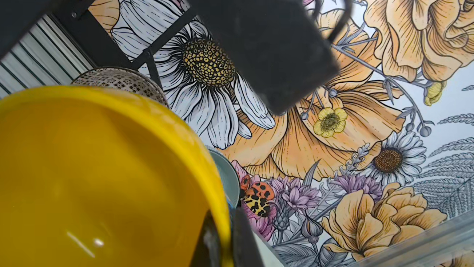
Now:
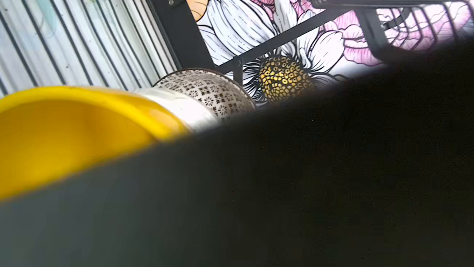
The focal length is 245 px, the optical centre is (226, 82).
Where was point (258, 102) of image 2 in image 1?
[189, 84]
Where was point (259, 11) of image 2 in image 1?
[167, 3]
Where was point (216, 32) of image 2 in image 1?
[135, 31]
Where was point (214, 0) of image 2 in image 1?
[124, 2]
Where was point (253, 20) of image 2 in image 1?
[164, 13]
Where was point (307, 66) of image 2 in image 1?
hidden
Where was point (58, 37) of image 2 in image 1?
out of view
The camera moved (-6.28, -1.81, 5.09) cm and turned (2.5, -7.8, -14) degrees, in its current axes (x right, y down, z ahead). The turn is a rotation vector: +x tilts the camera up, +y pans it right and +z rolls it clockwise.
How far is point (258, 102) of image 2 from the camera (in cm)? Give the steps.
Same point in image 1: (189, 84)
Lens distortion: small
With the camera's turn undone = (189, 84) rotated by (-2.5, 7.8, 14) degrees = (222, 90)
Parallax in x = 222 - 258 = -36 px
Pixels from centre = 222 - 226 = -4 px
Depth = (focal length × move right - pixels from centre × move ahead) / parallax = (245 × (-6.28) - (-4) × 5.09) / (-36) = (-1538.6 - (-20.36)) / (-36) = -1518.24 / (-36) = 42.2 cm
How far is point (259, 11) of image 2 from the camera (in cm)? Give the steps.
Same point in image 1: (167, 3)
Lens distortion: small
With the camera's turn undone = (167, 3) rotated by (-2.5, 7.8, 14) degrees = (220, 8)
Parallax in x = 220 - 259 = -39 px
Pixels from centre = 220 - 226 = -6 px
Depth = (focal length × move right - pixels from centre × move ahead) / parallax = (245 × (-6.28) - (-6) × 5.09) / (-39) = (-1538.6 - (-30.54)) / (-39) = -1508.06 / (-39) = 38.7 cm
